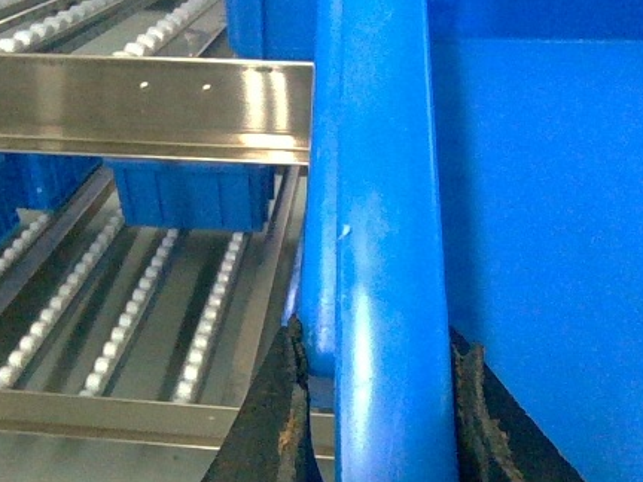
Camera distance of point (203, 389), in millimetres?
969 millimetres
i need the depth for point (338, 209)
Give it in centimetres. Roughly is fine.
9 centimetres
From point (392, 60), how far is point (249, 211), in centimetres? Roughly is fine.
104 centimetres
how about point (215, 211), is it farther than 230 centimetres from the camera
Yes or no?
no
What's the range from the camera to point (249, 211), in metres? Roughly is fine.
1.13 metres
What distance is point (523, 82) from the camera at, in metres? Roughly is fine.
0.29 metres
